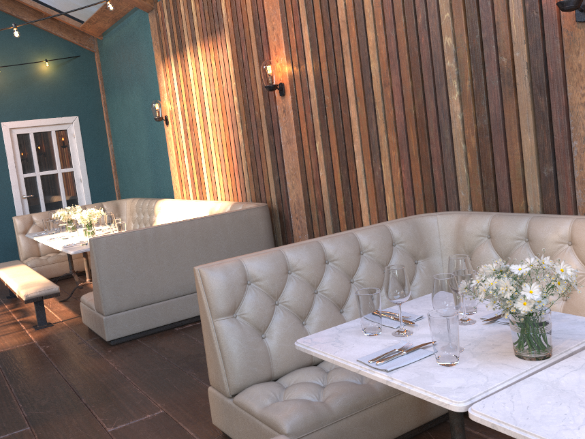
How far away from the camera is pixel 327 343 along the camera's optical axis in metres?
2.18

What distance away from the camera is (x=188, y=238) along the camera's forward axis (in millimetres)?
4982

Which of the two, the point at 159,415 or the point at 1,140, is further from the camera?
the point at 1,140

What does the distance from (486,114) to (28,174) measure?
7718 millimetres

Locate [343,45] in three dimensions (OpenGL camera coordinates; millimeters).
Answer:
(375, 1278, -4380)

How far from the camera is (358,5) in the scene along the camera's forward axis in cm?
417

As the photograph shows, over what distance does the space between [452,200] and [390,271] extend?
5.92 feet

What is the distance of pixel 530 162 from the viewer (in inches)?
129

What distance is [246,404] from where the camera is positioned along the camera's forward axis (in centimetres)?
268

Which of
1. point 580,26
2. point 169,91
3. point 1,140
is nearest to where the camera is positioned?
point 580,26

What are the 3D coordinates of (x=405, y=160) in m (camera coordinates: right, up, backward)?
(0.76, 0.40, -4.06)

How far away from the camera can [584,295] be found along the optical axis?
282 cm

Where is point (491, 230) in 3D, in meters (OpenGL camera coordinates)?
(1.08, -0.06, -3.31)

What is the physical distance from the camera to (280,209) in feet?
18.2

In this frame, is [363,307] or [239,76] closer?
[363,307]

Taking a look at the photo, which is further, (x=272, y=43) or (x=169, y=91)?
(x=169, y=91)

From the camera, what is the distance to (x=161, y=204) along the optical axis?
25.0 ft

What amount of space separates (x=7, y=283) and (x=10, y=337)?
0.92 metres

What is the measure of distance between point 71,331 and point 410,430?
351 centimetres

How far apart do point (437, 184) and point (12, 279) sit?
432cm

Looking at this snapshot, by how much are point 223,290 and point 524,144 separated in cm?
180

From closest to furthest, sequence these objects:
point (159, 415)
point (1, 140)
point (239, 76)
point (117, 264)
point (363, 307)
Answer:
1. point (363, 307)
2. point (159, 415)
3. point (117, 264)
4. point (239, 76)
5. point (1, 140)

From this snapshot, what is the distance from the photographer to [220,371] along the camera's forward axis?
2861mm
